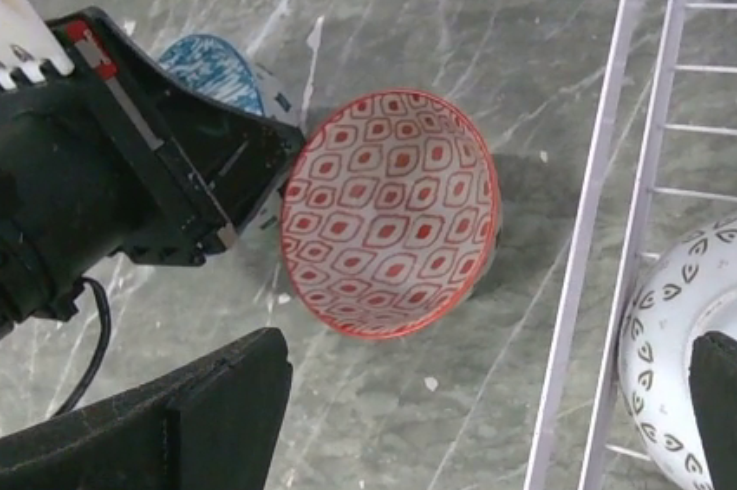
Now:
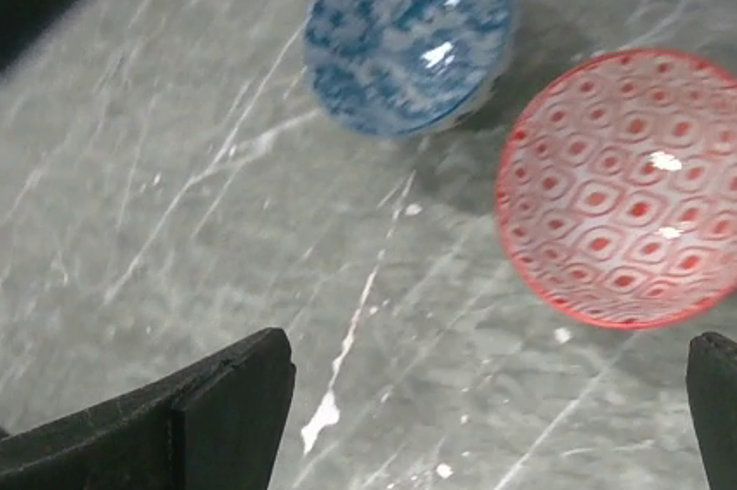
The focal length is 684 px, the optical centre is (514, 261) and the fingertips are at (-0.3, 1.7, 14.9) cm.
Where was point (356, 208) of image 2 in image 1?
[235, 309]
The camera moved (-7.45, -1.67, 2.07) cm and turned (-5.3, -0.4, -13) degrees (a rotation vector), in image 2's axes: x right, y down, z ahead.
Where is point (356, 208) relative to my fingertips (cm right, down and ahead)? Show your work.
Same point in image 1: (235, 309)
Lens distortion: small
Without the rotation = (235, 309) rotated by (5.3, 0.4, 13) degrees = (243, 183)
Shift in x = 243 - 356 = -113 px
Pixels from centre = 243 - 514 = -271 px
Depth = (focal length * move right - pixels from centre * move ahead) / shift = (684 * (-7.45) - (-271) * 2.07) / (-113) = (-5095.8 - (-560.97)) / (-113) = -4534.83 / (-113) = 40.1 cm
Right of the camera = (x - centre x) * depth / focal length = (356 - 514) * 40.1 / 684 = -9.3 cm
Down from the camera = (y - centre y) * depth / focal length = (208 - 261) * 40.1 / 684 = -3.1 cm
Offset = (right, down, depth) - fingertips = (-9.3, -3.1, 40.1) - (-0.3, 1.7, 14.9) = (-9.0, -4.8, 25.2) cm
Would the fingertips close on that exact spot? no
